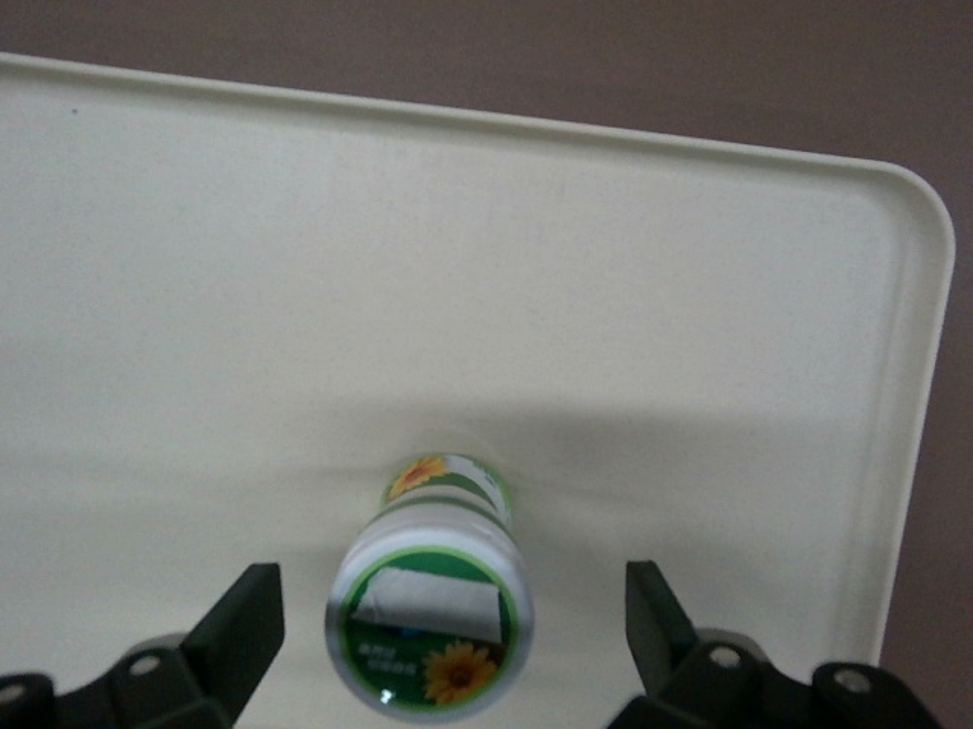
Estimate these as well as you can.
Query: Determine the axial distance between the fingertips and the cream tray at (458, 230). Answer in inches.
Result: 3.1 inches
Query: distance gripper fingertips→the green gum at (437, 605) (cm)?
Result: 1.2 centimeters
